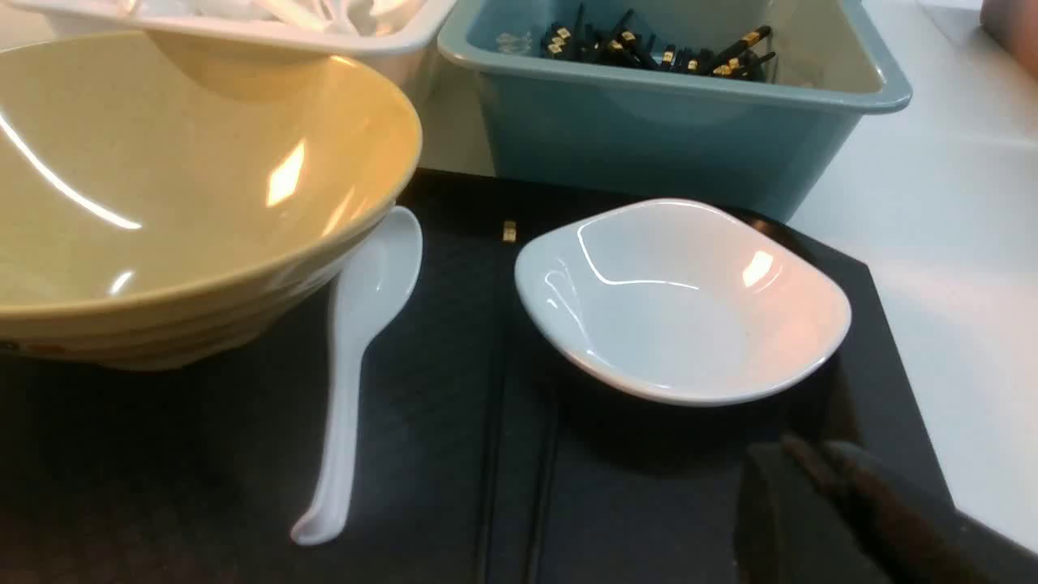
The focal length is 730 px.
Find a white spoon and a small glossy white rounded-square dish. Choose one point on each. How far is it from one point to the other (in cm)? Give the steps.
White spoon: pixel (357, 341), depth ≈ 31.9 cm
Small glossy white rounded-square dish: pixel (681, 308), depth ≈ 34.6 cm
Offset in the image plane ≈ 14.7 cm
Depth offset = 34.6 - 31.9 = 2.7 cm
Distance = √(offset in the image plane² + depth offset²) = √(14.7² + 2.7²) = 14.9 cm
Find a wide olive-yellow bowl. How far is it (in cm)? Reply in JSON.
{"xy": [163, 203], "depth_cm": 36.1}
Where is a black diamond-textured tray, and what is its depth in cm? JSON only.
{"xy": [649, 504], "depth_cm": 27.0}
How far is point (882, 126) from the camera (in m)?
0.528
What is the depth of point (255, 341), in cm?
32.1
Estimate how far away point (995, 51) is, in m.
0.653
